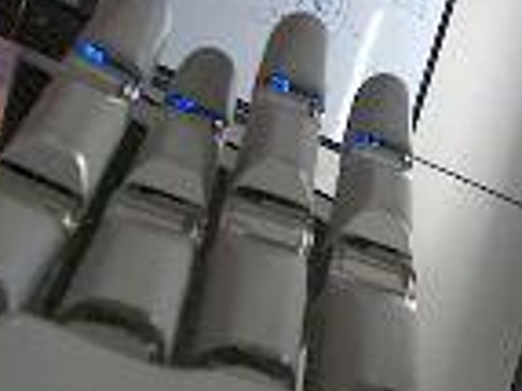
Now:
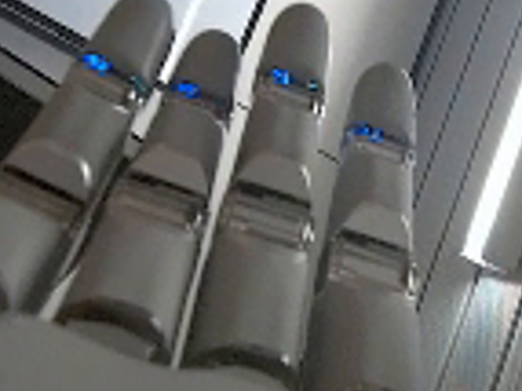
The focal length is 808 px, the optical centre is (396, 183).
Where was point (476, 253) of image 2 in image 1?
out of view
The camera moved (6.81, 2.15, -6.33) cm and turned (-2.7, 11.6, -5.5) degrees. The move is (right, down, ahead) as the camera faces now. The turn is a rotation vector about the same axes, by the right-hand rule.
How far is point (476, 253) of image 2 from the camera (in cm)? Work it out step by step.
Same point in image 1: out of view, so can't triangulate
Depth by eye: about 199.6 cm
